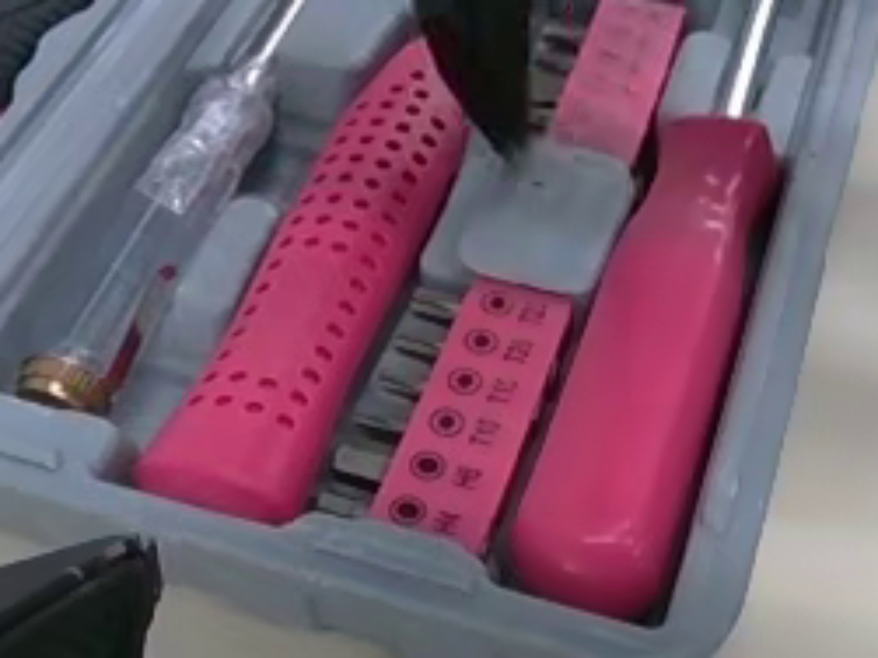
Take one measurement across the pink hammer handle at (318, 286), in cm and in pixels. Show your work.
True size ≈ 2.2 cm
Edge pixels: (265, 255), (388, 328)
Size in the image = √((388 - 265)² + (328 - 255)²) = 143 px
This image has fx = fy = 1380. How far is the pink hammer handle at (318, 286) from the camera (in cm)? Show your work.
Depth = focal length × true size / size in the image = 1380 × 2.2 / 143 = 21.2 cm
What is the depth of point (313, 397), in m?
0.190
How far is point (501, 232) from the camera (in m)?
0.210
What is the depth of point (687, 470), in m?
0.188
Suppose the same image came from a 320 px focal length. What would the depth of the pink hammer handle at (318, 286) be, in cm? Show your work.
Depth = focal length × true size / size in the image = 320 × 2.2 / 143 = 4.9 cm
